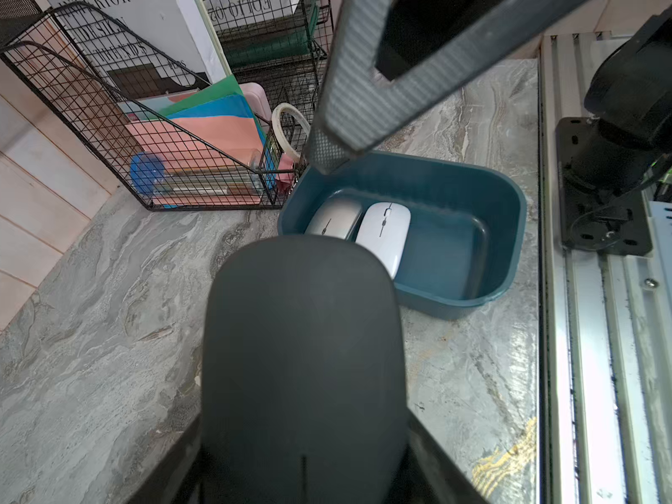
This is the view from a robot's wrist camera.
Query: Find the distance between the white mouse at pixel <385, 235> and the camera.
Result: 34.3 cm.
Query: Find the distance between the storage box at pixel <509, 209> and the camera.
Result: 32.1 cm.
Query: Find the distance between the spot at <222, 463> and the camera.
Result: 6.7 cm.
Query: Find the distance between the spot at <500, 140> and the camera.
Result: 43.6 cm.
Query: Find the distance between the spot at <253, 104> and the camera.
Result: 45.7 cm.
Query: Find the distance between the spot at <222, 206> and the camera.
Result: 43.9 cm.
